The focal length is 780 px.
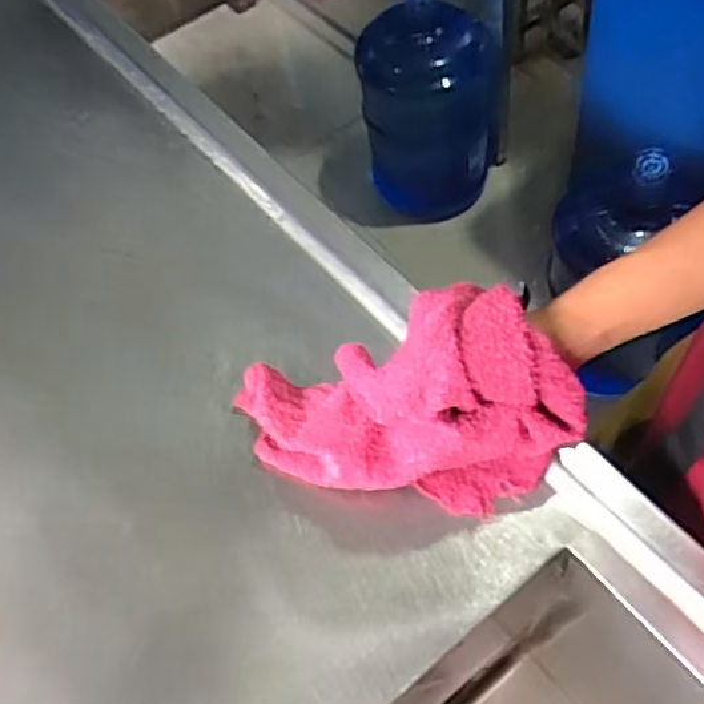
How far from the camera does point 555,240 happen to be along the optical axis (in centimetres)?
127.2

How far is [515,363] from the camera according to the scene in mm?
428

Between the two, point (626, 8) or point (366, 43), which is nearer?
point (626, 8)

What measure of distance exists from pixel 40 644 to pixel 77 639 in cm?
2.3

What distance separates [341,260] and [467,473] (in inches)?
7.58

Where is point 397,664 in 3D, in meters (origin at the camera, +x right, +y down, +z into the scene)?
(0.027, 0.184, 0.446)

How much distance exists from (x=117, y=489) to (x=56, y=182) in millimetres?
281

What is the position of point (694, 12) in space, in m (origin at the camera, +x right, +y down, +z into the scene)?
(0.452, -0.445, 1.023)

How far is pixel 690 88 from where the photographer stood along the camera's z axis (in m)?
1.094

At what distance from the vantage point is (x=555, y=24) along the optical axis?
73.08 inches

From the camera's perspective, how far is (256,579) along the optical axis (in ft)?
1.570

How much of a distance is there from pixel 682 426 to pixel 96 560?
388 mm

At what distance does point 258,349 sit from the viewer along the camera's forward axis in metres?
0.570

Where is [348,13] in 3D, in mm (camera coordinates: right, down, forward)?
(-4, -837, 2000)

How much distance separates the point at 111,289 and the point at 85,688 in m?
0.285

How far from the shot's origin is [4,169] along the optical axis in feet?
2.175

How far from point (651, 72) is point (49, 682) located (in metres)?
1.091

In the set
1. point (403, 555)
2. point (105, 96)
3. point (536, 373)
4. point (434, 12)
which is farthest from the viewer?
point (434, 12)

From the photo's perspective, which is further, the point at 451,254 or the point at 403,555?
the point at 451,254

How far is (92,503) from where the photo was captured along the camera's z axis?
51.0cm

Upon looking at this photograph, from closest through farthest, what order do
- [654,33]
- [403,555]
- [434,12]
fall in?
[403,555] → [654,33] → [434,12]

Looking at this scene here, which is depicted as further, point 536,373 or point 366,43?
point 366,43

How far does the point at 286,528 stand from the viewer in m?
0.498
